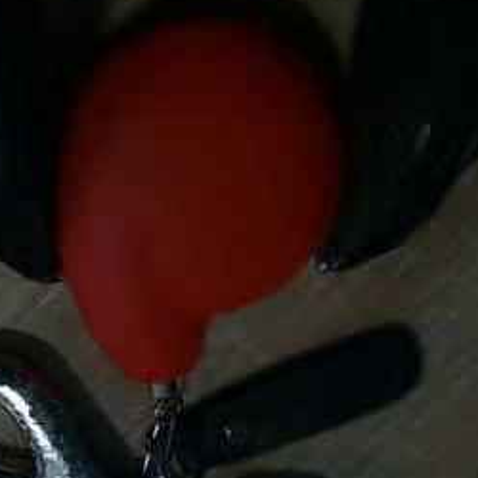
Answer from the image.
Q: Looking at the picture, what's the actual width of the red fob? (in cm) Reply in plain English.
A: Approximately 4.3 centimeters.
